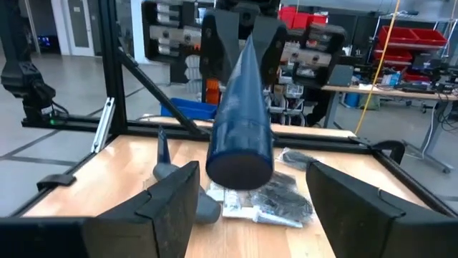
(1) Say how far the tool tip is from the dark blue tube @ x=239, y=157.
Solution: The separation between the fingertips and the dark blue tube @ x=239, y=157 measures 0.023 m.
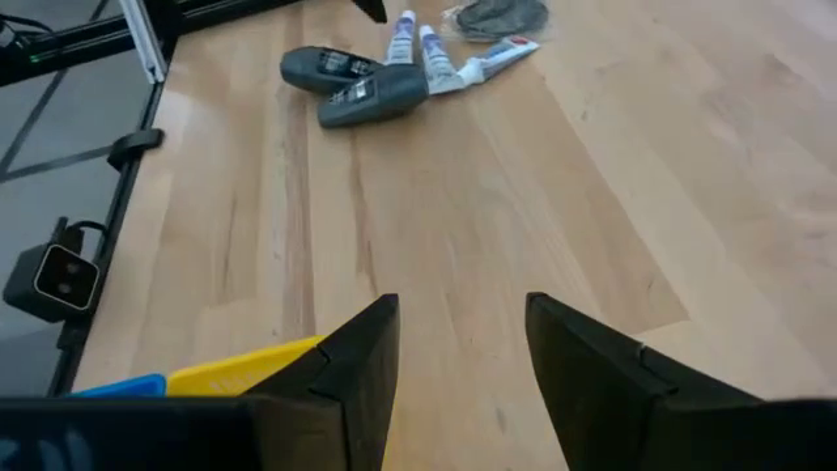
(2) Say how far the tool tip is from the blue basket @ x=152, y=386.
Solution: The separation between the fingertips and the blue basket @ x=152, y=386 measures 0.206 m.
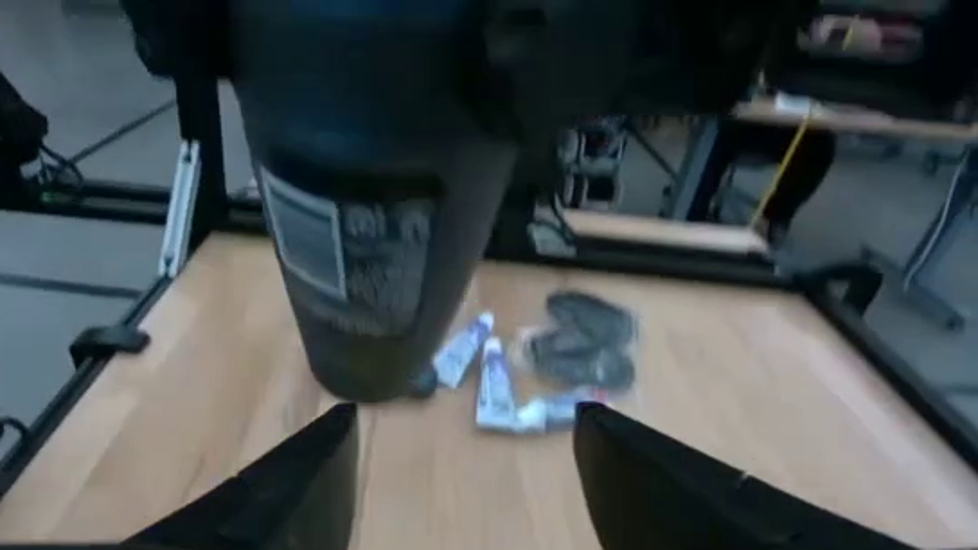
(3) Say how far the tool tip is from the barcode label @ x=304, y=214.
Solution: The separation between the fingertips and the barcode label @ x=304, y=214 measures 0.049 m.
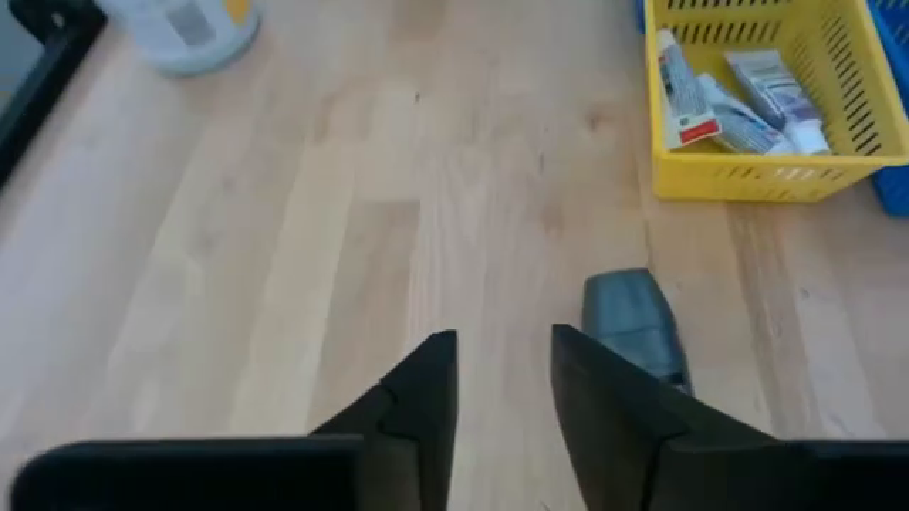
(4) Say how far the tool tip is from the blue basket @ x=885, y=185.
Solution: The separation between the fingertips and the blue basket @ x=885, y=185 measures 0.265 m.
